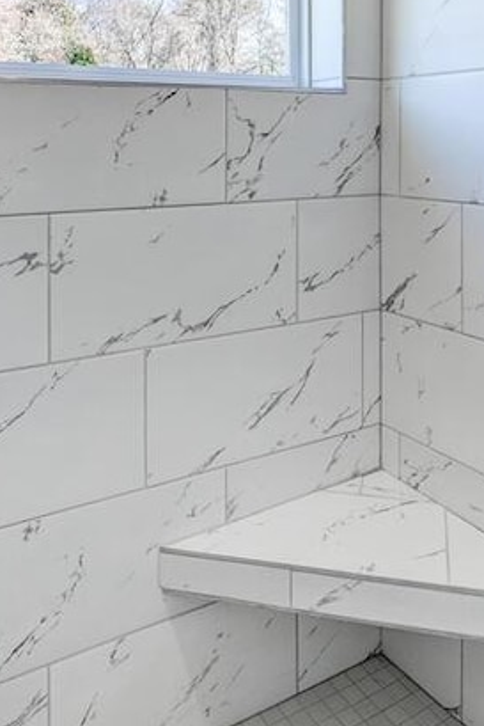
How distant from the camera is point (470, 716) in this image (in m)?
1.87

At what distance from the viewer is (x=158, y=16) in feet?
5.13

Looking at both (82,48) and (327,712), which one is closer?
(82,48)

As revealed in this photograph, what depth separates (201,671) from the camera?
6.03 ft

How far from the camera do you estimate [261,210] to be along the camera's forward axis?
1.64 metres

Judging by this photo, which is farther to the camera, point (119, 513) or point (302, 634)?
point (302, 634)

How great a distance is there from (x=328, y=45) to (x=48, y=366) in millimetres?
999

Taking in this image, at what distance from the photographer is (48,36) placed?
4.78 feet

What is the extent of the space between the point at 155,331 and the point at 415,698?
44.4 inches

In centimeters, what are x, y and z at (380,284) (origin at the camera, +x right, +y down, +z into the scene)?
(36, -21, 188)

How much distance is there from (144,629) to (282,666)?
414 millimetres

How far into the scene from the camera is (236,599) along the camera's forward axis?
1682 mm

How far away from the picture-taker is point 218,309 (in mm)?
1643

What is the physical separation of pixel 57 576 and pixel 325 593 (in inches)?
21.2

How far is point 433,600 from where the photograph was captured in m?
1.60

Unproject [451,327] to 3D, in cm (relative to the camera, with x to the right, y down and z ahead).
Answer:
(48, -9, 169)

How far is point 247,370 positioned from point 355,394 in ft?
1.12

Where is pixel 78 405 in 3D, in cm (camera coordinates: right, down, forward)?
(-32, 6, 153)

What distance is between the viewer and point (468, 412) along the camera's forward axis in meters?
1.70

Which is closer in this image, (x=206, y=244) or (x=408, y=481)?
(x=206, y=244)

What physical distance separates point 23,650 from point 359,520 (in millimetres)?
743
